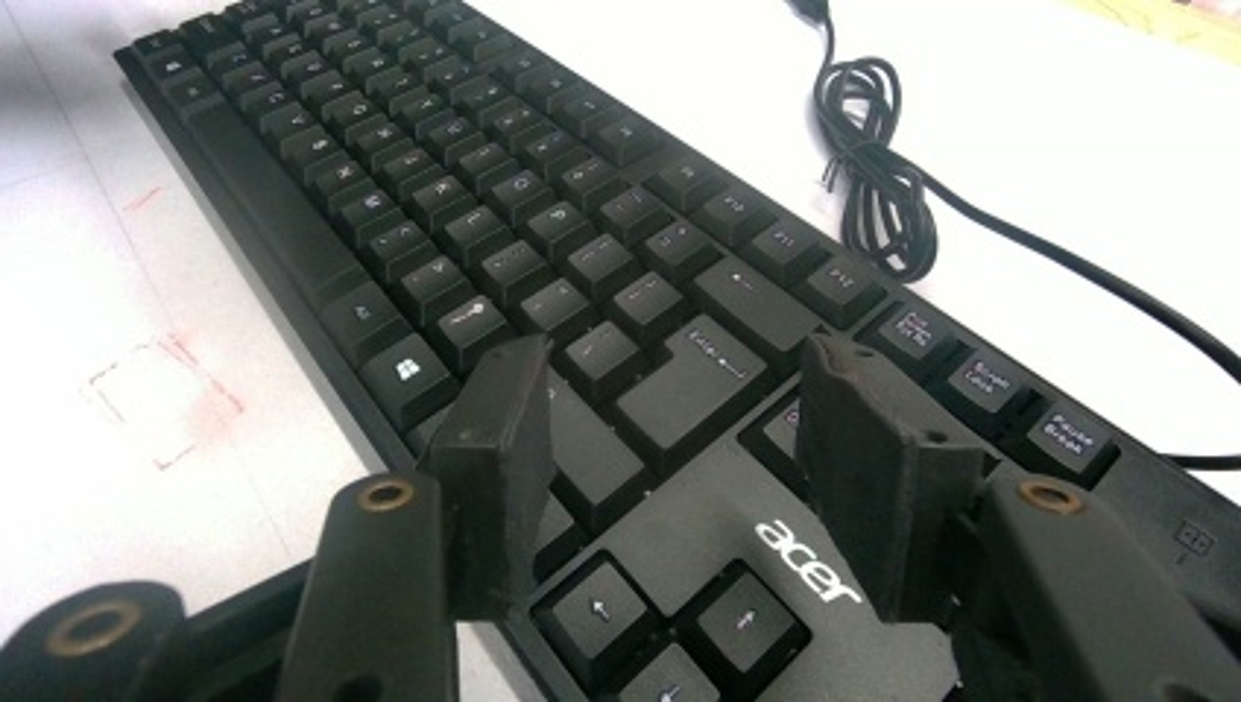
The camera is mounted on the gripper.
[INFO] distant one of the keyboard near 463,209, the Shift key near 695,396: the keyboard
[INFO] the Shift key near 695,396 span across: 0.020m
